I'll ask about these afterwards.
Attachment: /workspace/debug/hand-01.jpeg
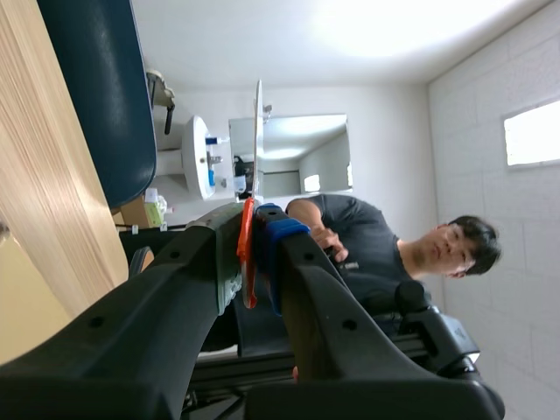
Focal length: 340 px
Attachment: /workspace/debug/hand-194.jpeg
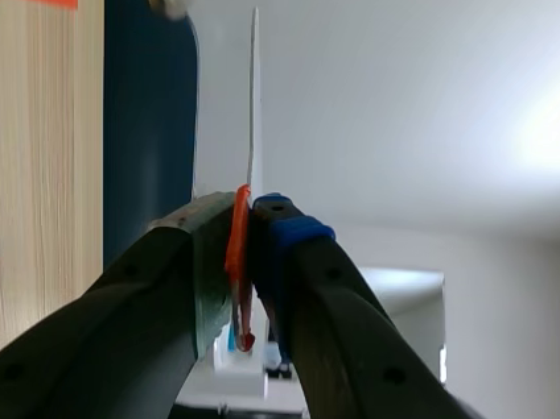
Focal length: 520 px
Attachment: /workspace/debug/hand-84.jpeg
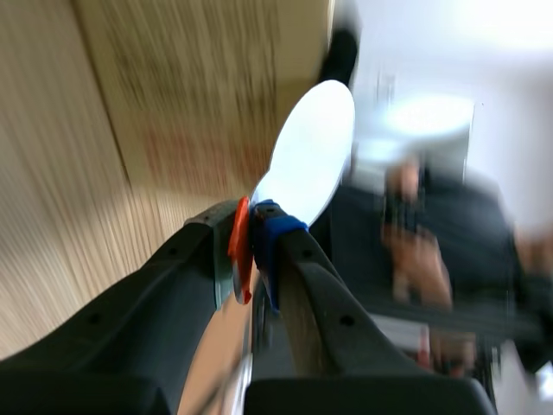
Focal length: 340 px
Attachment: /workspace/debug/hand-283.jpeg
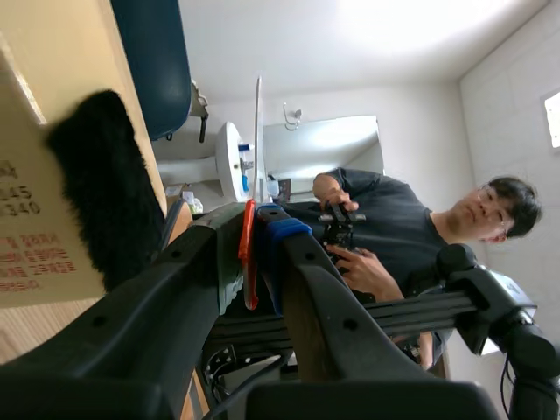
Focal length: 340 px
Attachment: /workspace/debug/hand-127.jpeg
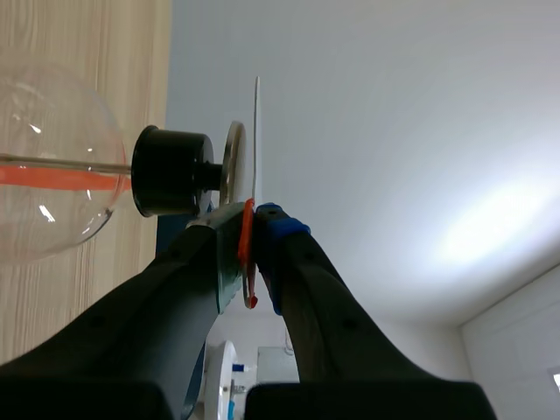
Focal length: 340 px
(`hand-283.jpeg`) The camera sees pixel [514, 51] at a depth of 2.15 meters.
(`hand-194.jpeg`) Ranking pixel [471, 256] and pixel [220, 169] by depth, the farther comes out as pixel [471, 256].
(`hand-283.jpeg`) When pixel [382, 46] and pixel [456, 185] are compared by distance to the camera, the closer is pixel [382, 46].
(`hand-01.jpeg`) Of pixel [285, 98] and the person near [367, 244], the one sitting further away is pixel [285, 98].
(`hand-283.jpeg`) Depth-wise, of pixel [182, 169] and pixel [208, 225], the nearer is pixel [208, 225].
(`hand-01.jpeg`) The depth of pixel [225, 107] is 2.68 meters.
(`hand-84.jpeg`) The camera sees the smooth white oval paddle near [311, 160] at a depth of 0.17 meters.
